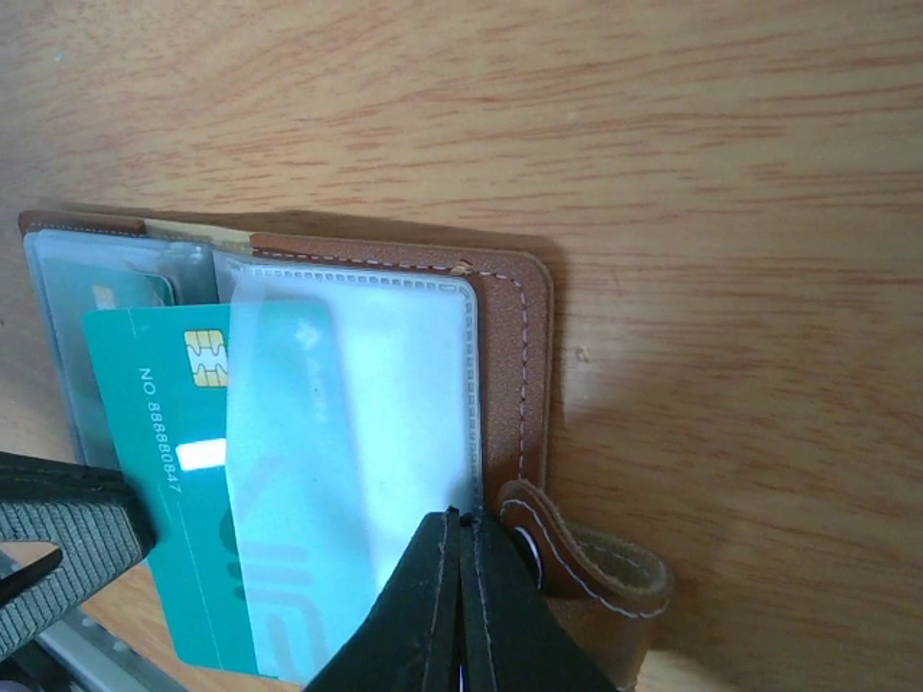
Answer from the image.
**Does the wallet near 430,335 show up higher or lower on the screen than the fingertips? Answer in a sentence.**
The wallet near 430,335 is higher in the photo.

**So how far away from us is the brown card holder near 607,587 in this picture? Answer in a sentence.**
The z-distance from the camera to the brown card holder near 607,587 is 8cm.

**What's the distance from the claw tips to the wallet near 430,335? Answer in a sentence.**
The straight-line distance between the gripper tips and the wallet near 430,335 is 4cm.

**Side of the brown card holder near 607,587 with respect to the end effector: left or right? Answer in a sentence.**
To grasp the brown card holder near 607,587, the jaws have to slide right.

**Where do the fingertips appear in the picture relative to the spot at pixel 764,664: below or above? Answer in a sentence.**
In the picture, the fingertips are above the spot at pixel 764,664.

